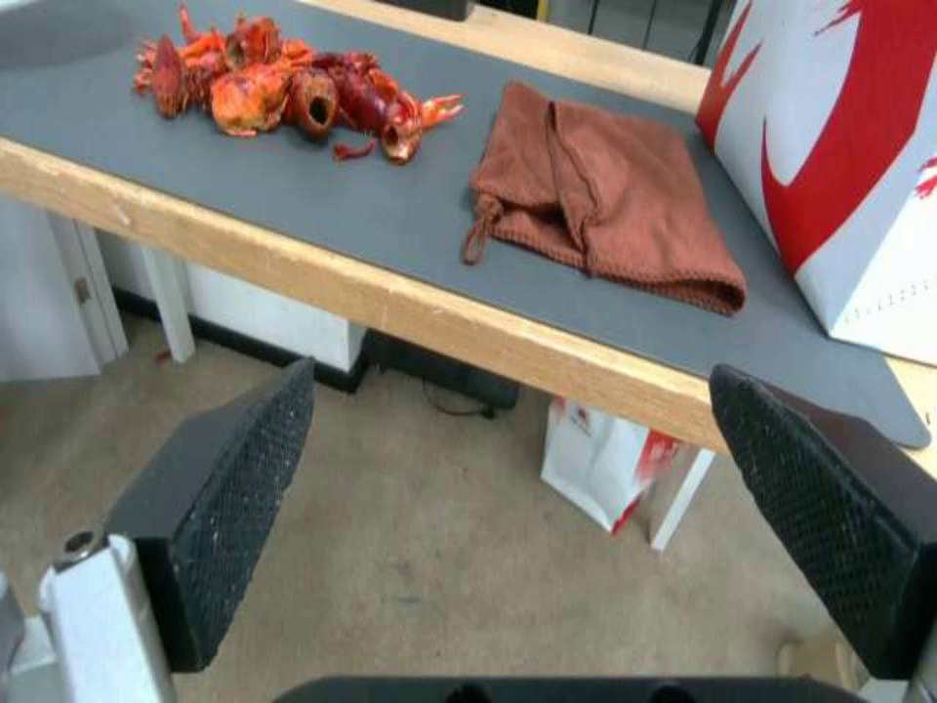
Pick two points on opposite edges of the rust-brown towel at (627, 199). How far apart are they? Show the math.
Real span: about 15.7 cm
Edge pixels: (477, 170), (709, 215)
Span in pixels = sqrt((709 - 477)^2 + (215 - 170)^2) = 236 px
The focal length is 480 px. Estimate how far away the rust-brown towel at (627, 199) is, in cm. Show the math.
Distance = focal length * real span / span in pixels = 480 * 15.7 / 236 = 31.9 cm
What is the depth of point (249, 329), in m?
1.254
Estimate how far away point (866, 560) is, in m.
0.076
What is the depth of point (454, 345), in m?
0.239
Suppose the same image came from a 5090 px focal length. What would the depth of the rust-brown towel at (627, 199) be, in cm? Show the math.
Distance = focal length * real span / span in pixels = 5090 * 15.7 / 236 = 338.6 cm
